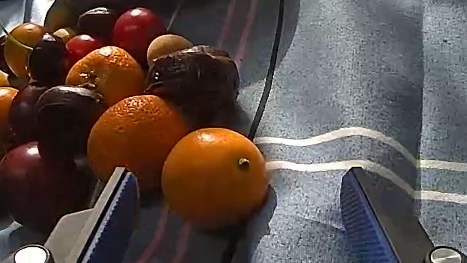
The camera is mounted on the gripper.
[request] The orange at column 213, row 175 width? In millimetres, please.
[reply] 38mm.
[request] Okay, the orange at column 213, row 175 versus the dark wrinkled fruit at column 65, row 114: which one's closer to the camera?
[reply] The orange.
